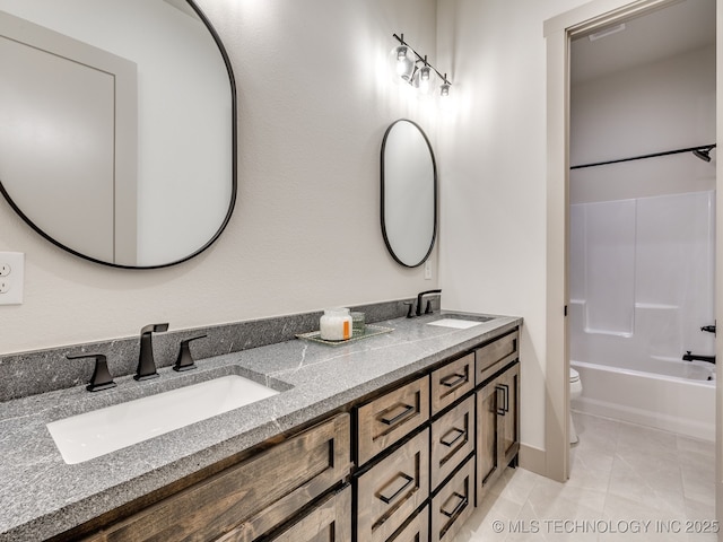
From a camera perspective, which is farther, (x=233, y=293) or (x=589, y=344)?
(x=589, y=344)

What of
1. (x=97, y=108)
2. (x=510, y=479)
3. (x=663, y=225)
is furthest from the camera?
(x=663, y=225)

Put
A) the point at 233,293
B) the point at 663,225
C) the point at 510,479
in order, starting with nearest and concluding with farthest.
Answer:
1. the point at 233,293
2. the point at 510,479
3. the point at 663,225

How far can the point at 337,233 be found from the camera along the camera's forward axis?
165cm

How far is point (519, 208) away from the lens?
201 cm

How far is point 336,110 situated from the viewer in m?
1.64

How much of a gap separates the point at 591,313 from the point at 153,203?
3.45 metres

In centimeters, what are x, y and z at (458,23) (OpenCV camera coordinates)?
(59, -153, 225)

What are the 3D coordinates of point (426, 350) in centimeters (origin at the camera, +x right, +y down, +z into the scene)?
(22, 27, 124)

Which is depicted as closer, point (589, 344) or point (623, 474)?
point (623, 474)

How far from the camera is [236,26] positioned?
1.26 meters

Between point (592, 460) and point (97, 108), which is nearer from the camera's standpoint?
point (97, 108)

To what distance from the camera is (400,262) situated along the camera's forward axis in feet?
6.58

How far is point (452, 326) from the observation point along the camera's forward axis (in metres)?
1.82

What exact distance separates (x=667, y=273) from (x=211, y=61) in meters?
3.39

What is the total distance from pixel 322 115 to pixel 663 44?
2769mm

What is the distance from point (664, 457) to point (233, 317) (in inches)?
97.1

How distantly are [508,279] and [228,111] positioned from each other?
1622 mm

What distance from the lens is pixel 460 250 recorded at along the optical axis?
2.25 meters

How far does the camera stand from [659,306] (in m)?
2.89

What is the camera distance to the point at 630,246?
3018 mm

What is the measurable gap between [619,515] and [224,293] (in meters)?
1.91

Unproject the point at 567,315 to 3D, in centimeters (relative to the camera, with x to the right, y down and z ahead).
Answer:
(106, 23, 189)
